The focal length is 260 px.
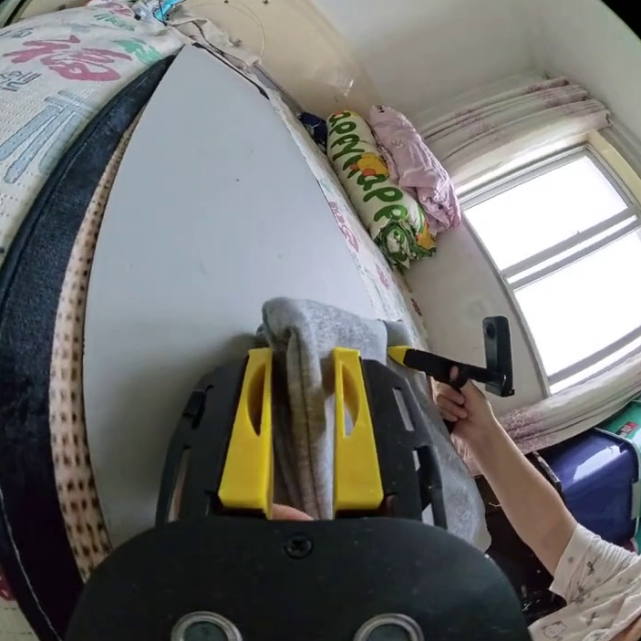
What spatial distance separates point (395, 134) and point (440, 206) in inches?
24.23

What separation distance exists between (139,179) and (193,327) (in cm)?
16.8

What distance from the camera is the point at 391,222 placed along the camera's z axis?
150.8 centimetres

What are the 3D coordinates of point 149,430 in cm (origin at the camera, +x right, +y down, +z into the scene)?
(-10.2, 6.4, 12.3)

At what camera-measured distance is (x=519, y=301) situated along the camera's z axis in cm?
178.5

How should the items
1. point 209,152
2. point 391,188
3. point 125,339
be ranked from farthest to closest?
point 391,188 > point 209,152 > point 125,339

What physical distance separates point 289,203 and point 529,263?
2.29 meters

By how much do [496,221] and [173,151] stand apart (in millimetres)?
2674

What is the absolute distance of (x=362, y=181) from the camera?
154.1cm

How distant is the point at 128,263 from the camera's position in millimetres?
157

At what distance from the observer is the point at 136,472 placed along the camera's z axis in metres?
0.10

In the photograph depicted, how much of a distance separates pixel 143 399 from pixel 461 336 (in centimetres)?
204.0

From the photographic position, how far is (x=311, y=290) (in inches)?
15.09

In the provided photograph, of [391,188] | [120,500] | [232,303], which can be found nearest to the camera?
[120,500]

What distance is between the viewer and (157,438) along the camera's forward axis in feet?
0.41

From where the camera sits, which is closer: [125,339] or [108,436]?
[108,436]

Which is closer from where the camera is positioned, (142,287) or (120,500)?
(120,500)

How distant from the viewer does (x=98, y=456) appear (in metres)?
0.09

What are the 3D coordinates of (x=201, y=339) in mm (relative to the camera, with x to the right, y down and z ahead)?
(-93, 14, 187)

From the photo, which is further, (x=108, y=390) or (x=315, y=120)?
(x=315, y=120)

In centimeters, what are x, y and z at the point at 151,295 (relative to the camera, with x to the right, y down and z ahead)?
(-12.4, -2.1, 16.5)

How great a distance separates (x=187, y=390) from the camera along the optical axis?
15.7cm

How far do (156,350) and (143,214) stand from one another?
0.13 metres
